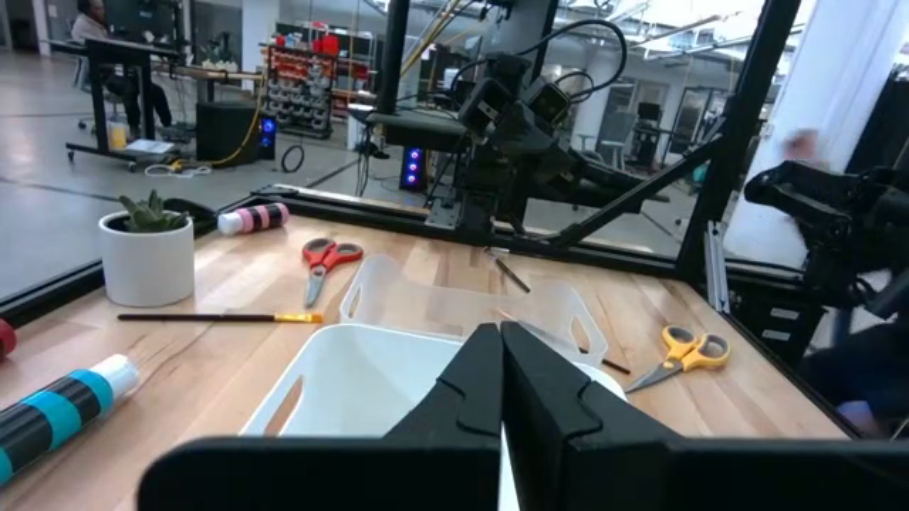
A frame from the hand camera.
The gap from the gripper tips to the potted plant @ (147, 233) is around 0.418 m.
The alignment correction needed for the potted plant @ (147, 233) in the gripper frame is 0.290 m left and 0.061 m down.
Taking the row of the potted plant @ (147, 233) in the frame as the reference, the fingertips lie below it.
